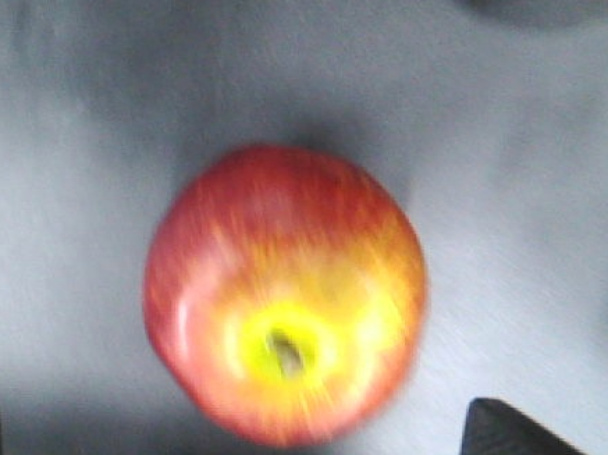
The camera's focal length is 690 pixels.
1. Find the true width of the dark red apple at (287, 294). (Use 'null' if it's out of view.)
0.064 m.
